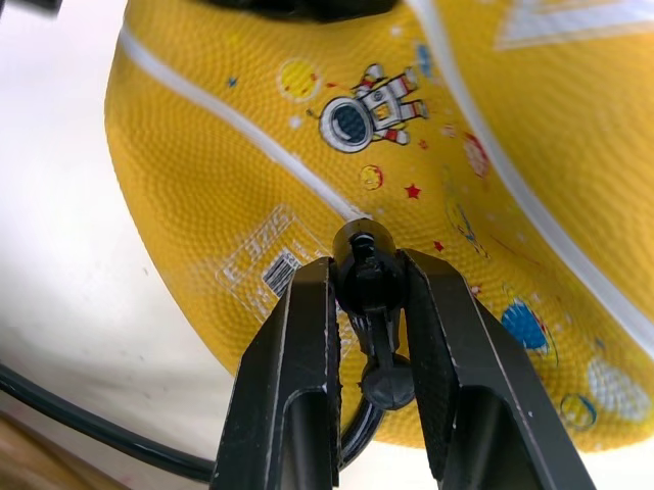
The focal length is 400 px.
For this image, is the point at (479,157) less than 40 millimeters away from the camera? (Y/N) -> N
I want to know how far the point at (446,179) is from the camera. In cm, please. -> 11.0 centimeters
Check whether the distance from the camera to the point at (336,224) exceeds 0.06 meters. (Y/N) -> Y
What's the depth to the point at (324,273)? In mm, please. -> 91 millimeters
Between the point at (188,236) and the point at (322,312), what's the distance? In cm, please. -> 6.6 centimeters
